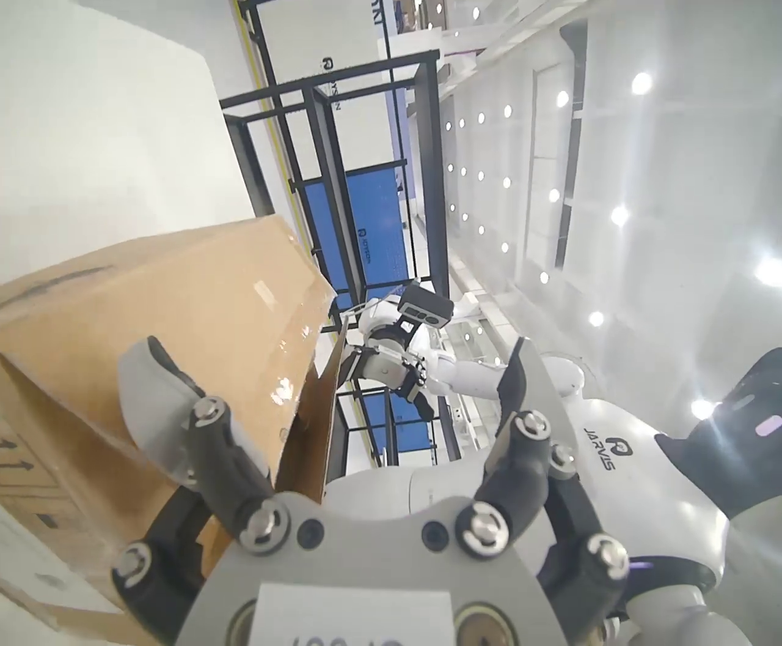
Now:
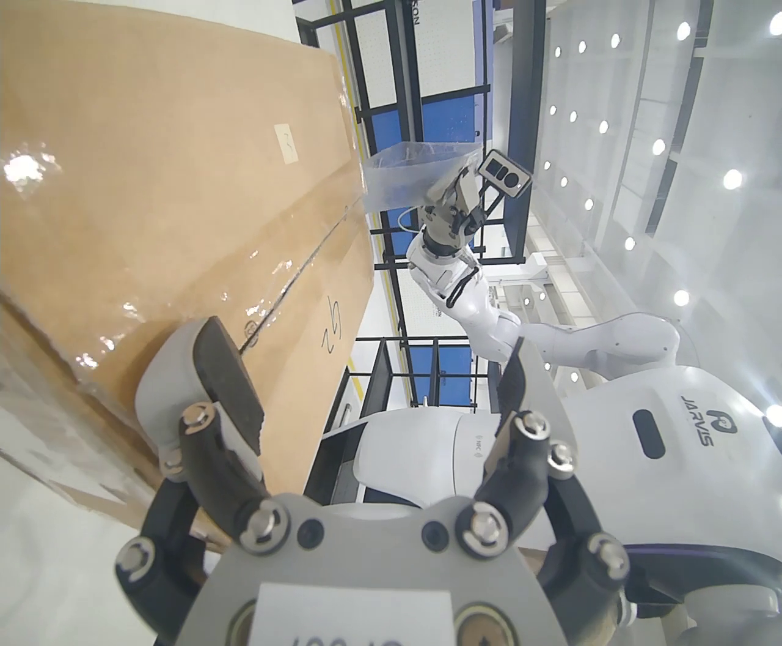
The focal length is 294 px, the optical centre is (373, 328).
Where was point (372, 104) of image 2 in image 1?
[305, 177]
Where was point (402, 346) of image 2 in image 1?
[356, 397]
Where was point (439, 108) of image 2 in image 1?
[362, 179]
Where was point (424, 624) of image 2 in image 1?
on the gripper
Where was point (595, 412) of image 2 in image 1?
hidden
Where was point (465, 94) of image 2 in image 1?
[385, 167]
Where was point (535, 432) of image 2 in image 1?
on the gripper
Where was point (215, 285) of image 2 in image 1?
hidden
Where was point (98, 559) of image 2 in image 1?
out of view
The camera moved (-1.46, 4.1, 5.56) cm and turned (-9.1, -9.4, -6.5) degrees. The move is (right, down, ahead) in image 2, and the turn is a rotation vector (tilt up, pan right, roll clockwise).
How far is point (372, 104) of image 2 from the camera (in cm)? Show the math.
Match in image 1: (305, 177)
Lens distortion: small
Corrected for the turn = (305, 177) rotated by (9.1, 9.4, 6.5) degrees = (372, 111)
Parallax in y = 111 - 104 = 7 px, too small to triangulate
Estimated depth ≈ 252.4 cm
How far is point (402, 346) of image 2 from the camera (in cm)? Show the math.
Match in image 1: (356, 397)
Lens distortion: small
Corrected for the turn = (356, 397) rotated by (9.1, 9.4, 6.5) degrees = (399, 350)
Parallax in y = 350 - 346 = 4 px, too small to triangulate
Estimated depth ≈ 384.2 cm
